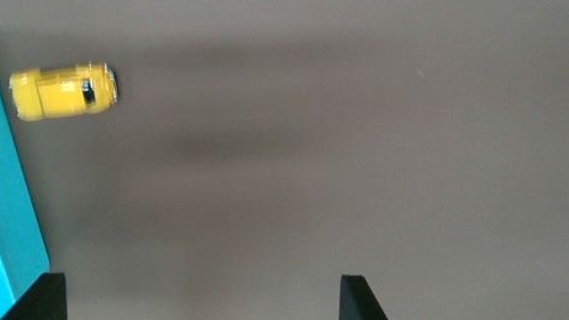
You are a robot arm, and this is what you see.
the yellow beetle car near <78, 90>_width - 48 millimetres.
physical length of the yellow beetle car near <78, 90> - 105 millimetres.
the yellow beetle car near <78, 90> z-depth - 463 millimetres.
